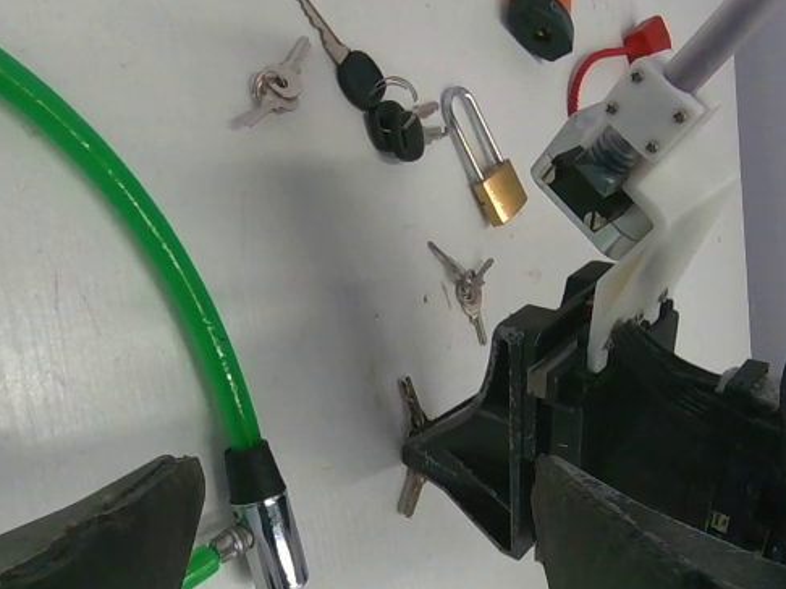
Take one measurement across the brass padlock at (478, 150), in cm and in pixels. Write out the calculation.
Actual size: about 7.5 cm
Endpoints: (448, 89), (512, 218)
Size in pixels = sqrt((512 - 448)^2 + (218 - 89)^2) = 144 px
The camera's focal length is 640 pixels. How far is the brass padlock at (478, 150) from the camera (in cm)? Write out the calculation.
Distance = focal length * actual size / size in pixels = 640 * 7.5 / 144 = 33.3 cm
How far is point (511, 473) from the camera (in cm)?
23.2
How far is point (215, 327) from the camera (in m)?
0.227
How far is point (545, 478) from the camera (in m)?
0.137
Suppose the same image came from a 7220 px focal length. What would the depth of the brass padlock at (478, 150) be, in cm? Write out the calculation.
Distance = focal length * actual size / size in pixels = 7220 * 7.5 / 144 = 376.0 cm
